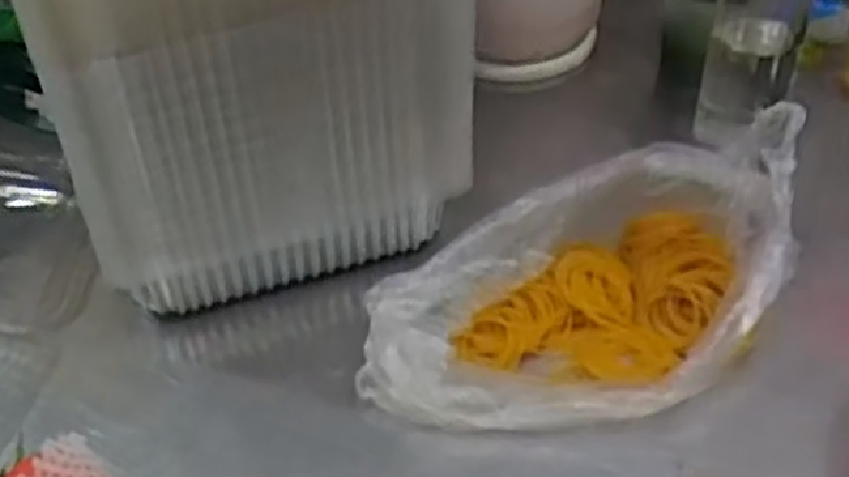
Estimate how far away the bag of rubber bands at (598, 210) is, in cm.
67.9
